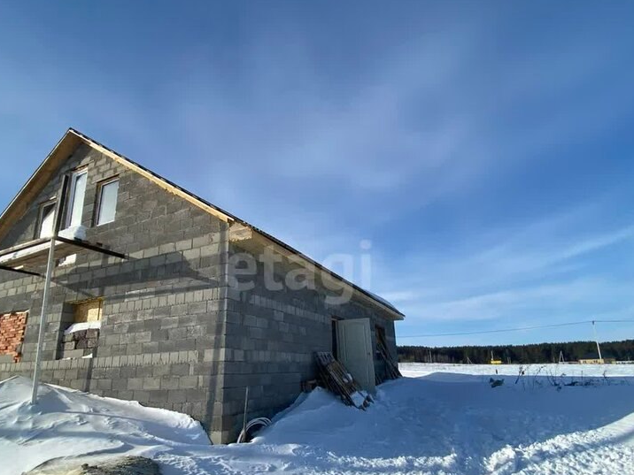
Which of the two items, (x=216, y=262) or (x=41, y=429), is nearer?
(x=41, y=429)

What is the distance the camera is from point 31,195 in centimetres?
1138

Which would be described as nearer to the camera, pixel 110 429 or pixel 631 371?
pixel 110 429

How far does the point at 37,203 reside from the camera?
11.3m

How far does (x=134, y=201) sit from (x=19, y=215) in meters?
5.23

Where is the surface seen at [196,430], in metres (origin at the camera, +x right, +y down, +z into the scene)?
(-2.02, 3.22, 6.35)

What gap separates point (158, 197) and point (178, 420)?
4648 mm

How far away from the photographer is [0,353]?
9765 millimetres

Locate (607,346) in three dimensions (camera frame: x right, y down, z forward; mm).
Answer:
(36271, 13963, 51296)

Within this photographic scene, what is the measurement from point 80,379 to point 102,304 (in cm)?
162

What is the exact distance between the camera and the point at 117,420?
6176 millimetres

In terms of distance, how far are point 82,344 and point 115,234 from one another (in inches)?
99.8

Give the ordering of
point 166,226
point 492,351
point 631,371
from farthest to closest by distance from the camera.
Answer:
point 492,351 → point 631,371 → point 166,226

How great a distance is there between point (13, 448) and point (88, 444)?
106 centimetres

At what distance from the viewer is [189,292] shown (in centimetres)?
750

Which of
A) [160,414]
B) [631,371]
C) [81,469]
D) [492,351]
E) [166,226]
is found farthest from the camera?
[492,351]

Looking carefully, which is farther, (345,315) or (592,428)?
(345,315)

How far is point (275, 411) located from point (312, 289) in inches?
133

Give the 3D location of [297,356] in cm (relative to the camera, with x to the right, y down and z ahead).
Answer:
(-47, 273, 892)

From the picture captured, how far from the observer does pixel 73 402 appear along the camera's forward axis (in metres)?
6.69

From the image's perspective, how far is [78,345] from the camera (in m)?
8.56

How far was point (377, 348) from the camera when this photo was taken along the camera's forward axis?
14.1 meters

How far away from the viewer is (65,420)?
589 cm
